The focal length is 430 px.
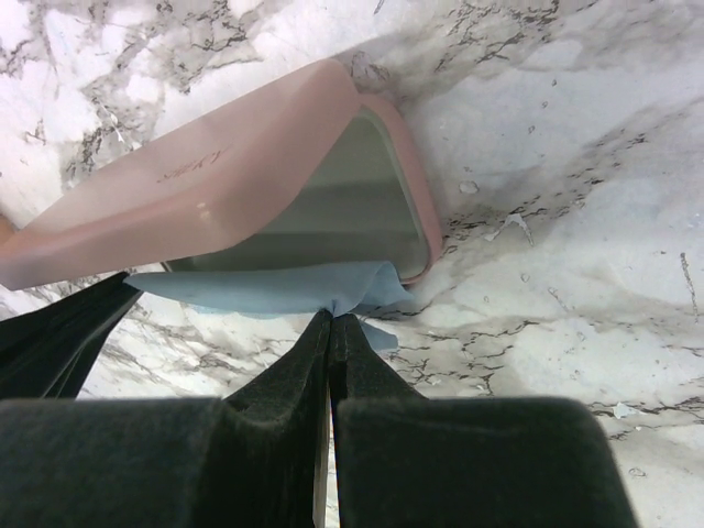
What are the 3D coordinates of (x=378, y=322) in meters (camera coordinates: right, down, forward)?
(0.012, 0.027, 0.206)

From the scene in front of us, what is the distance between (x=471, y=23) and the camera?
0.396 feet

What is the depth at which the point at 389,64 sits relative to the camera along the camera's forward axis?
0.137 metres

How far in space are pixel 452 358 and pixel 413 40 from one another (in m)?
0.131

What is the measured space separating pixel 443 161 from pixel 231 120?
70 mm

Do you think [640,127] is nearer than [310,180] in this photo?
Yes

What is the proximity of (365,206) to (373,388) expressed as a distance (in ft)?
0.320

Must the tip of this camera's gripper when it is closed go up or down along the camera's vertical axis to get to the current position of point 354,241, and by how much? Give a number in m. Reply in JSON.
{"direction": "up", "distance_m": 0.028}

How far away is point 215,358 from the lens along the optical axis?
0.307 meters

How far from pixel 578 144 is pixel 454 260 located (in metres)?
0.060

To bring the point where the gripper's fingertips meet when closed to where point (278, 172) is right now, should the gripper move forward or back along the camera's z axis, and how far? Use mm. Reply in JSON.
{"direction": "back", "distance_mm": 55}

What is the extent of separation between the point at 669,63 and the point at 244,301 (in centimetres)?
15.0

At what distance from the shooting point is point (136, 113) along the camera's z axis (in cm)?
20.6

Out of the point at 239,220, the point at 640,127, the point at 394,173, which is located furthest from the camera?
the point at 394,173

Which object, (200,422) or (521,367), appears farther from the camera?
(521,367)

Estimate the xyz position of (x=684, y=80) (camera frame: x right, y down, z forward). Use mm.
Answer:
(82, -46, 106)

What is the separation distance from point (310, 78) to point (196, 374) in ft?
0.922

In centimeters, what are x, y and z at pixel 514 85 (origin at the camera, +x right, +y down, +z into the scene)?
(4.6, -5.2, 12.4)

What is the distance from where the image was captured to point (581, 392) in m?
0.173

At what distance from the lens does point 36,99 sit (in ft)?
0.778

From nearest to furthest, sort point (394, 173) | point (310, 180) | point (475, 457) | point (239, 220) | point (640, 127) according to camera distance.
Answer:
1. point (475, 457)
2. point (239, 220)
3. point (640, 127)
4. point (394, 173)
5. point (310, 180)

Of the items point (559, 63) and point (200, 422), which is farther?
point (559, 63)

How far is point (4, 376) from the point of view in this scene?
155 mm

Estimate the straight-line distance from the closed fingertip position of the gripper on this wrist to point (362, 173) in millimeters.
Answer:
54

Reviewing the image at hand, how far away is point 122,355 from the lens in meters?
0.391

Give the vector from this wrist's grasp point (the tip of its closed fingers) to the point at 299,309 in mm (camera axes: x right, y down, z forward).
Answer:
(-13, -2, 9)

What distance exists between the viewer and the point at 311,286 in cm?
16.3
